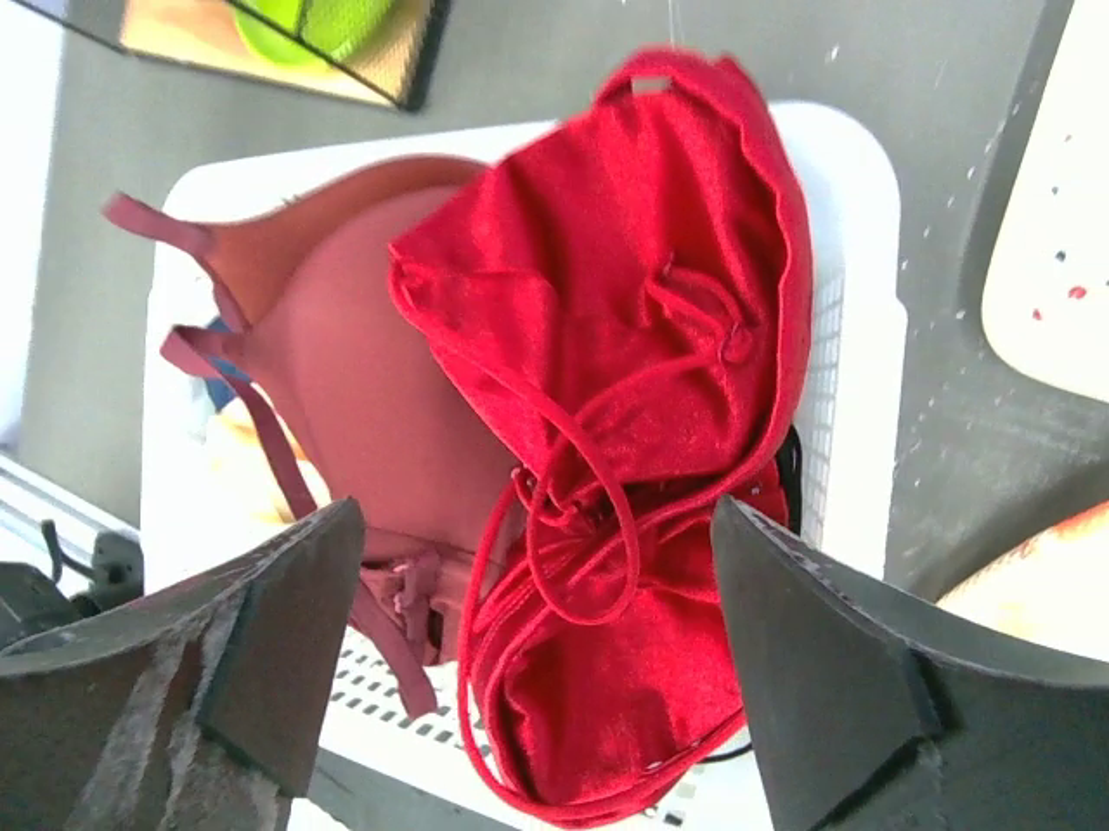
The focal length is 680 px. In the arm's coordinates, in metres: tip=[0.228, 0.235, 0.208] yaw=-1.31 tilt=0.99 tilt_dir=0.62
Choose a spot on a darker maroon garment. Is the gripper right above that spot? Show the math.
Darker maroon garment: at (345, 364)
Spot straight below the gripper: (618, 497)
Gap right in the image ≈ -0.102 m
Gap up in the image ≈ 0.042 m
Image right, in the arm's axes = (cos(yaw), sin(yaw)) = (cos(-1.31), sin(-1.31)) = (0.258, -0.966)
Image up, in the arm's axes = (-sin(yaw), cos(yaw)) = (0.966, 0.258)
Move = gap right × image right + gap up × image up = -0.102 × (0.258, -0.966) + 0.042 × (0.966, 0.258) = (0.014, 0.109) m
Goal = tip + move = (0.228, 0.235) + (0.014, 0.109) = (0.242, 0.344) m
Length of the move = √(0.014² + 0.109²) = 0.110 m
Lined up (within 0.02 m)? 0.110 ≥ 0.02, so no
